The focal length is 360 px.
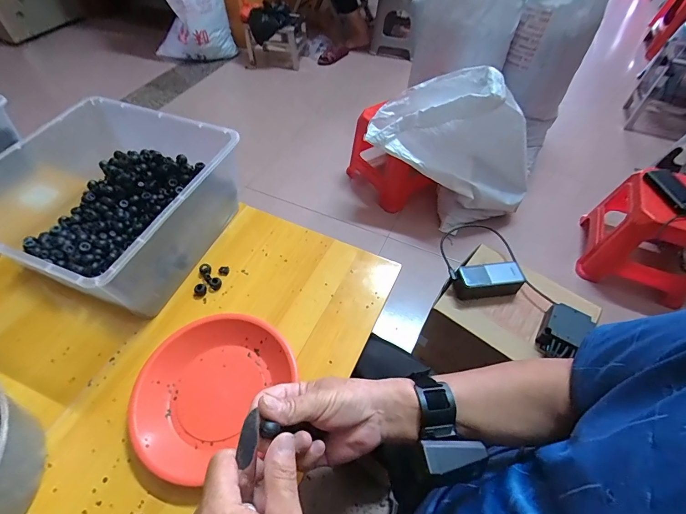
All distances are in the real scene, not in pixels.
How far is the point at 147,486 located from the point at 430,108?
1.004 meters

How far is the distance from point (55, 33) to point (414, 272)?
2140 mm

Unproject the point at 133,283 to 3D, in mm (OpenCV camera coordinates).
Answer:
(-279, 35, 473)

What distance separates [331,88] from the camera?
1.636 meters

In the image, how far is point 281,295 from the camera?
0.541 m

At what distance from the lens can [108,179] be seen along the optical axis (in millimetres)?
597

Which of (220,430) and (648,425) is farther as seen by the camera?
(220,430)

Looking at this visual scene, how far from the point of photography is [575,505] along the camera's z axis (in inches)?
9.18

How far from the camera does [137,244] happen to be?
0.415m

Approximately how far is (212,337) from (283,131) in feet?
4.331

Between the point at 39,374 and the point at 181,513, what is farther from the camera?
the point at 39,374

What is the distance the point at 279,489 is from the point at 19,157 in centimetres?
77.8

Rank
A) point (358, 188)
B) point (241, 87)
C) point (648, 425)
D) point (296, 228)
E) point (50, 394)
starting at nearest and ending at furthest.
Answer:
point (648, 425) → point (50, 394) → point (296, 228) → point (358, 188) → point (241, 87)

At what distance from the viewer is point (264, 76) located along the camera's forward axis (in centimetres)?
158.4

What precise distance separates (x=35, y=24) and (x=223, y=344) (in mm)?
2237

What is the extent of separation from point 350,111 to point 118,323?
1446 mm

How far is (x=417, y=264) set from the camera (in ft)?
3.780

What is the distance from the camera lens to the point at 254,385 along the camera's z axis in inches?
18.21

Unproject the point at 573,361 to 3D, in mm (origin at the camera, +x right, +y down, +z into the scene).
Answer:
(241, 109, 372)

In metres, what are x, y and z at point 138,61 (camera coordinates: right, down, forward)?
(-0.948, -0.908, 1.650)

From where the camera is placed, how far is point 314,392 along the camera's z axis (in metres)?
0.332

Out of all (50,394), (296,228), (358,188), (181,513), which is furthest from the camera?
(358,188)

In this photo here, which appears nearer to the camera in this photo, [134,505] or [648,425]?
[648,425]
